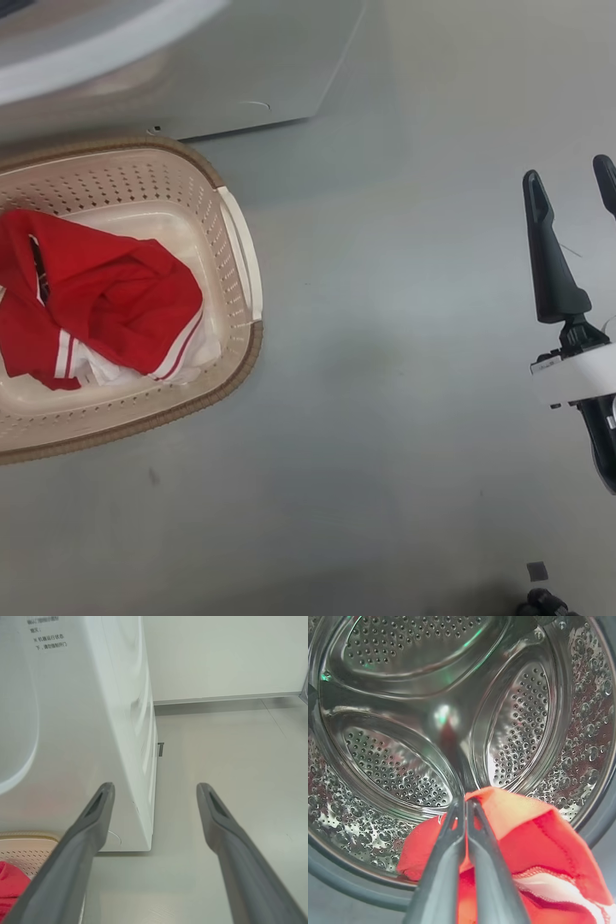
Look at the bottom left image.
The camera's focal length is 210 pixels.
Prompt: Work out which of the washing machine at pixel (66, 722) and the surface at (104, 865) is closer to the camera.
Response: The washing machine at pixel (66, 722)

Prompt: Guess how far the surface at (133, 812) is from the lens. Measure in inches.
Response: 12.6 in

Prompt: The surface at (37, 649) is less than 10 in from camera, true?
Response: Yes

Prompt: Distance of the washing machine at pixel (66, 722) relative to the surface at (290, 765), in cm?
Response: 59.0 cm

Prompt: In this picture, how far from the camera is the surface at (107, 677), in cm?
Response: 21.2 cm

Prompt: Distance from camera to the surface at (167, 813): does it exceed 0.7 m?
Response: No

